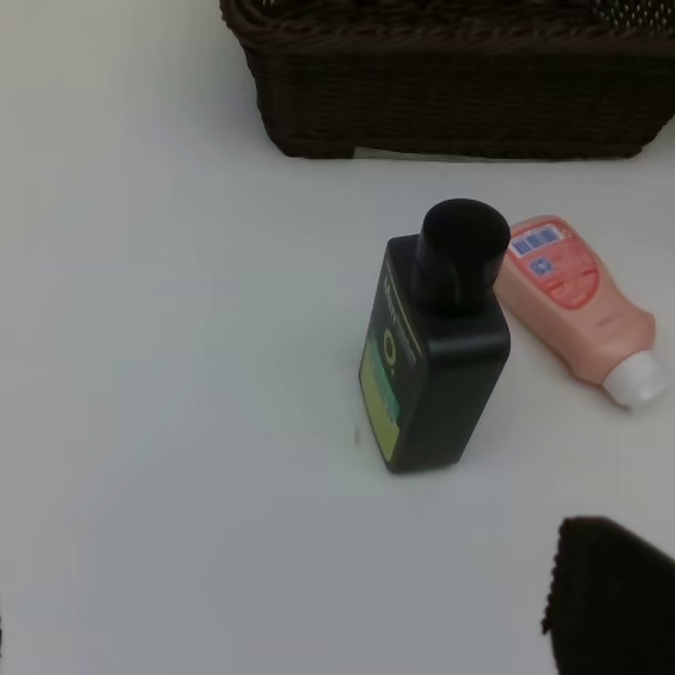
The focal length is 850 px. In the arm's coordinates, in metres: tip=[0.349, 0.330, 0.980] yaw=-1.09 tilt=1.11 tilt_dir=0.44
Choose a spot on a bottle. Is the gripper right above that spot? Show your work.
Bottle: at (436, 352)
Where the gripper would land: below the image
Error right in the image ~ 0.081 m
Error up in the image ~ 0.152 m
Image right, in the arm's axes = (cos(yaw), sin(yaw)) = (cos(-1.09), sin(-1.09)) = (0.462, -0.887)
Image up, in the arm's axes = (-sin(yaw), cos(yaw)) = (0.887, 0.462)
Move = error right * image right + error up * image up = 0.081 * (0.462, -0.887) + 0.152 * (0.887, 0.462) = (0.172, -0.002) m
Goal = tip + move = (0.349, 0.330) + (0.172, -0.002) = (0.521, 0.328) m
Distance to move = sqrt(0.172**2 + (-0.002)**2) = 0.172 m
Lined up (within 0.02 m)? 0.172 >= 0.02, so no
